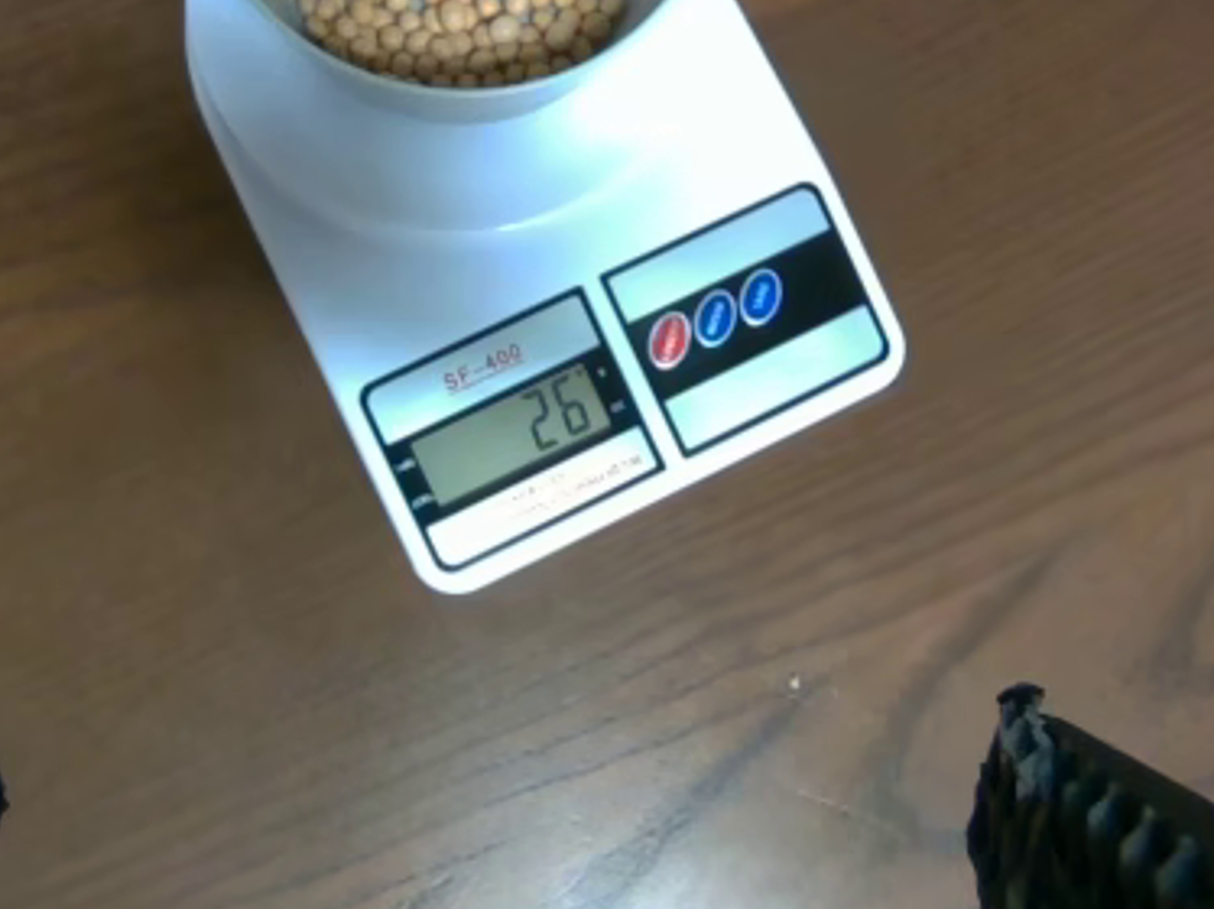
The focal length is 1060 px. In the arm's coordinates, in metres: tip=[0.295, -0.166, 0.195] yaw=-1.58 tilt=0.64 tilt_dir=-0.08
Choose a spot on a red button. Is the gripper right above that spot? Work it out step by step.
Red button: pixel (673, 332)
Where the gripper would land: (450, 651)
Gap right in the picture ~ 0.060 m
Gap up in the picture ~ 0.088 m
Picture right, in the arm's axes = (cos(yaw), sin(yaw)) = (cos(-1.58), sin(-1.58)) = (-0.009, -1.000)
Picture up, in the arm's axes = (-sin(yaw), cos(yaw)) = (1.000, -0.009)
Move = gap right * picture right + gap up * picture up = 0.060 * (-0.009, -1.000) + 0.088 * (1.000, -0.009) = (0.087, -0.061) m
Target = tip + move = (0.295, -0.166) + (0.087, -0.061) = (0.382, -0.227) m
Length of the move = sqrt(0.087**2 + (-0.061)**2) = 0.106 m
Lined up (within 0.02 m)? 0.106 >= 0.02, so no
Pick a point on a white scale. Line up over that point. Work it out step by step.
White scale: pixel (589, 336)
Where the gripper would land: (450, 651)
Gap right in the picture ~ 0.037 m
Gap up in the picture ~ 0.086 m
Picture right, in the arm's axes = (cos(yaw), sin(yaw)) = (cos(-1.58), sin(-1.58)) = (-0.009, -1.000)
Picture up, in the arm's axes = (-sin(yaw), cos(yaw)) = (1.000, -0.009)
Move = gap right * picture right + gap up * picture up = 0.037 * (-0.009, -1.000) + 0.086 * (1.000, -0.009) = (0.086, -0.038) m
Target = tip + move = (0.295, -0.166) + (0.086, -0.038) = (0.381, -0.204) m
Length of the move = sqrt(0.086**2 + (-0.038)**2) = 0.094 m
Lined up before the move (within 0.02 m)? 0.094 >= 0.02, so no
